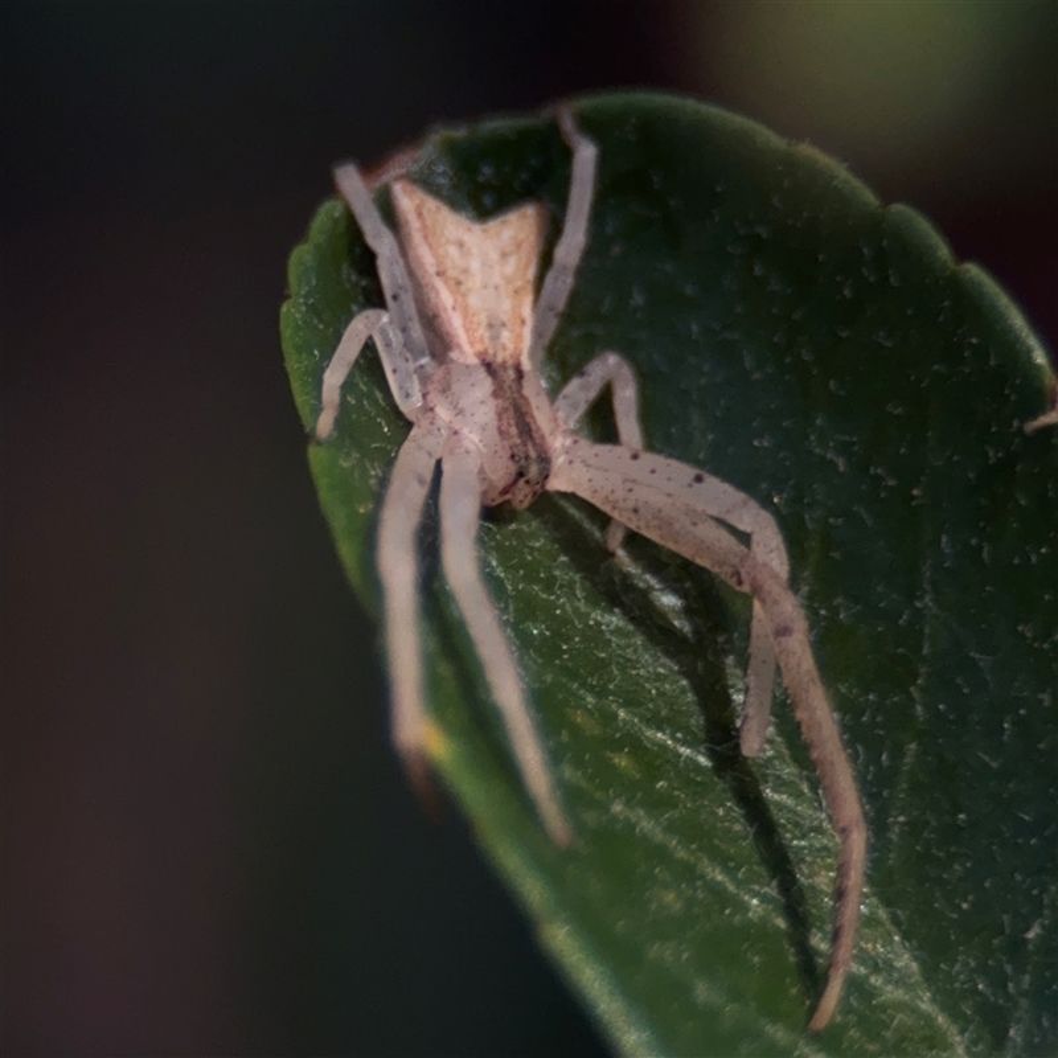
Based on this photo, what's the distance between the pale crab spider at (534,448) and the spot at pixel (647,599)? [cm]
0.3 cm.
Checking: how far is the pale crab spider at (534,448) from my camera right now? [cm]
2.6 cm.
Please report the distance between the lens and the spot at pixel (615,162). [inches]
1.0 in.
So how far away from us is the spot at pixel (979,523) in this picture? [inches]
0.9 in.
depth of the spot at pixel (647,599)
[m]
0.024 m.
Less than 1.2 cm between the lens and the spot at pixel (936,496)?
Nope.
